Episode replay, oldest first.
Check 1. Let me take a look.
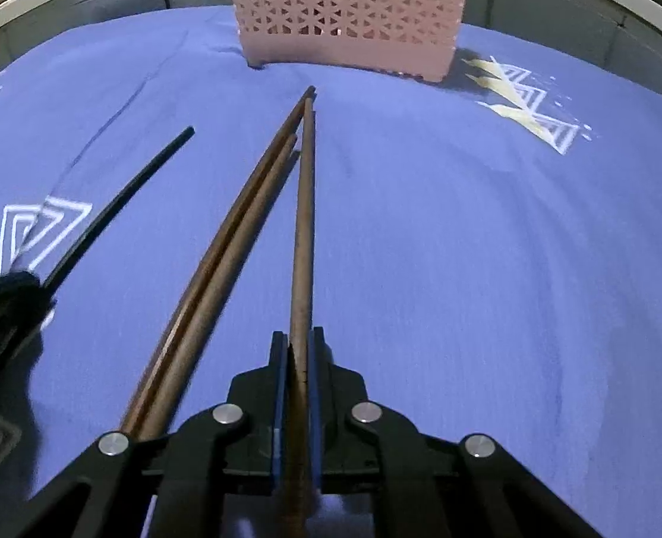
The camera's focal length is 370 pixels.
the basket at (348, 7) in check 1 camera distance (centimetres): 20
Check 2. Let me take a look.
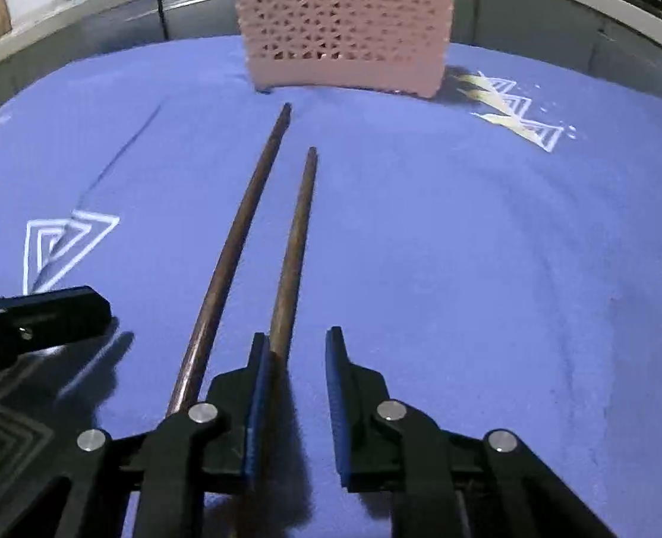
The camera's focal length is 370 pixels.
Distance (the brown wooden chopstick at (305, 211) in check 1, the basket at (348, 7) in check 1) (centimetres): 15
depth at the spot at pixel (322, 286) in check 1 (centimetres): 14
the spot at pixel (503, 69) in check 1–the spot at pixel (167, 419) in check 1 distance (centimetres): 34
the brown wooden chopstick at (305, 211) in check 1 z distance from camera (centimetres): 16
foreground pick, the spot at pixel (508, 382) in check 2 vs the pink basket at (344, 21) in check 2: spot at pixel (508, 382) in check 2
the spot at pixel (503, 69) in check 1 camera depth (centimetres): 26
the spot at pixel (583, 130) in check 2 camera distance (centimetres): 24
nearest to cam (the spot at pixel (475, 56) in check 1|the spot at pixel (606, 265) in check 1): spot at pixel (606, 265) in check 1
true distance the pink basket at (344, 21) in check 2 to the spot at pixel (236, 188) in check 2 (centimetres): 15
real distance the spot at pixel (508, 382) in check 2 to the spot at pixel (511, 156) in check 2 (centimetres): 15
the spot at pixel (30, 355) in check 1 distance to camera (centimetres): 12
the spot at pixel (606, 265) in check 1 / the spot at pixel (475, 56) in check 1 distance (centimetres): 23
